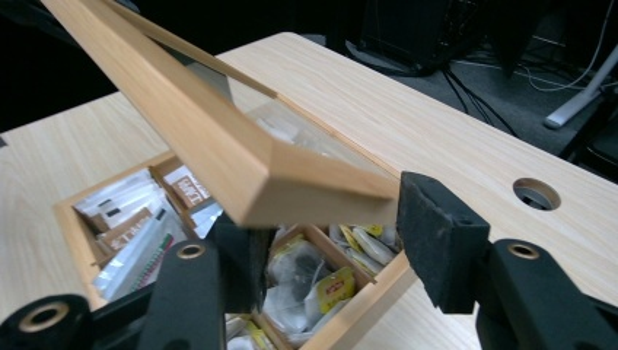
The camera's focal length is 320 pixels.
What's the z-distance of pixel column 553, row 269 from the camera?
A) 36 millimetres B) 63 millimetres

B

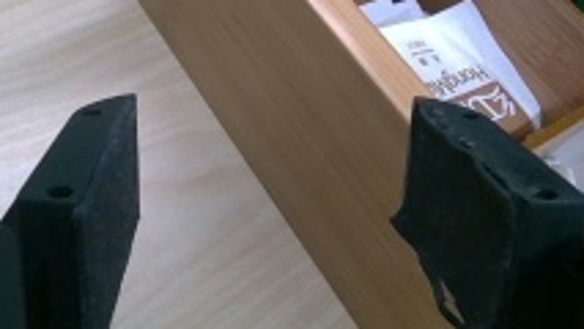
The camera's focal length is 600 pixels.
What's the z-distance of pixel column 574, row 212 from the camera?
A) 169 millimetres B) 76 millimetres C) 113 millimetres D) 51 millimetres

B

